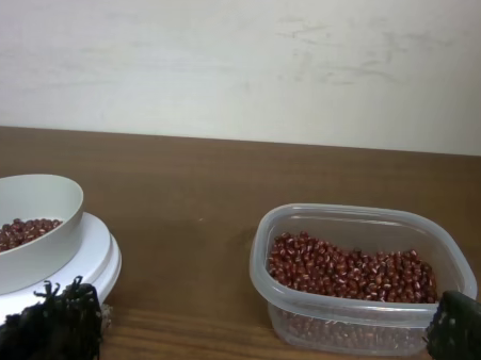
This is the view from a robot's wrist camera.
> On which side, left or right, of the fingers is the round white bowl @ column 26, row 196?
left
> Give the depth of the round white bowl relative to the camera. Give it in inches.
13
